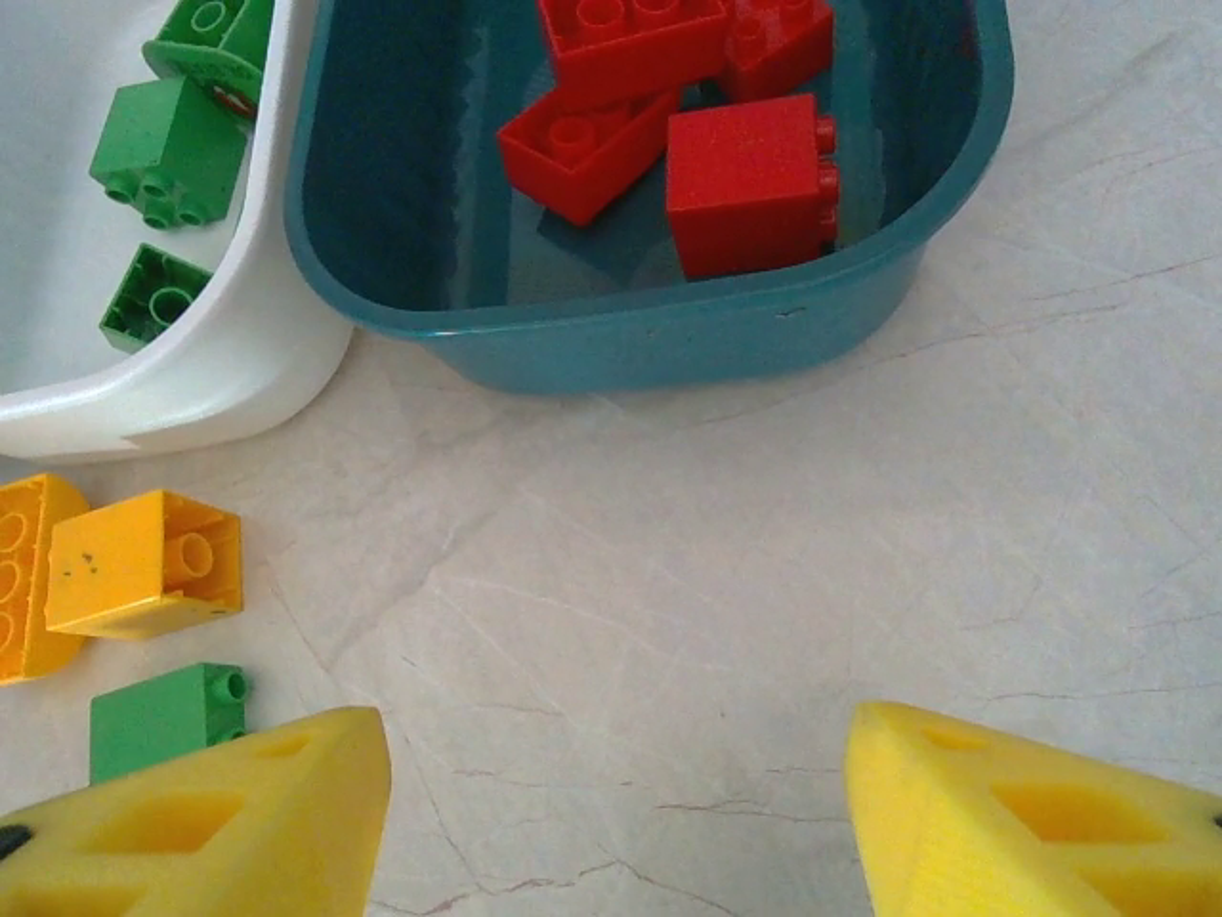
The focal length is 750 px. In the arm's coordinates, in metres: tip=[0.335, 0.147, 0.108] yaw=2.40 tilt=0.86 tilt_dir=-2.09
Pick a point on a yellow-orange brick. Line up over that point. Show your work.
Yellow-orange brick: pixel (151, 558)
Where the gripper would land: (711, 750)
Gap right in the image ~ -0.145 m
Gap up in the image ~ 0.049 m
Image right, in the arm's axes = (cos(yaw), sin(yaw)) = (cos(2.40), sin(2.40)) = (-0.737, 0.675)
Image up, in the arm's axes = (-sin(yaw), cos(yaw)) = (-0.675, -0.737)
Move = gap right * image right + gap up * image up = -0.145 * (-0.737, 0.675) + 0.049 * (-0.675, -0.737) = (0.074, -0.134) m
Target = tip + move = (0.335, 0.147) + (0.074, -0.134) = (0.409, 0.013) m
Distance to move = sqrt(0.074**2 + (-0.134)**2) = 0.153 m
Already lined up (within 0.02 m)? 0.153 >= 0.02, so no
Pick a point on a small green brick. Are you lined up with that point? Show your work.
Small green brick: pixel (168, 726)
Where the gripper would land: (711, 750)
Gap right in the image ~ -0.146 m
Gap up in the image ~ 0.006 m
Image right, in the arm's axes = (cos(yaw), sin(yaw)) = (cos(2.40), sin(2.40)) = (-0.737, 0.675)
Image up, in the arm's axes = (-sin(yaw), cos(yaw)) = (-0.675, -0.737)
Move = gap right * image right + gap up * image up = -0.146 * (-0.737, 0.675) + 0.006 * (-0.675, -0.737) = (0.104, -0.103) m
Target = tip + move = (0.335, 0.147) + (0.104, -0.103) = (0.439, 0.044) m
Distance to move = sqrt(0.104**2 + (-0.103)**2) = 0.146 m
Lined up (within 0.02 m)? 0.146 >= 0.02, so no
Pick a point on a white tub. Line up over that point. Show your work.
White tub: pixel (212, 383)
Where the gripper would land: (711, 750)
Gap right in the image ~ -0.124 m
Gap up in the image ~ 0.092 m
Image right, in the arm's axes = (cos(yaw), sin(yaw)) = (cos(2.40), sin(2.40)) = (-0.737, 0.675)
Image up, in the arm's axes = (-sin(yaw), cos(yaw)) = (-0.675, -0.737)
Move = gap right * image right + gap up * image up = -0.124 * (-0.737, 0.675) + 0.092 * (-0.675, -0.737) = (0.029, -0.152) m
Target = tip + move = (0.335, 0.147) + (0.029, -0.152) = (0.364, -0.005) m
Distance to move = sqrt(0.029**2 + (-0.152)**2) = 0.155 m
Already lined up (within 0.02 m)? 0.155 >= 0.02, so no
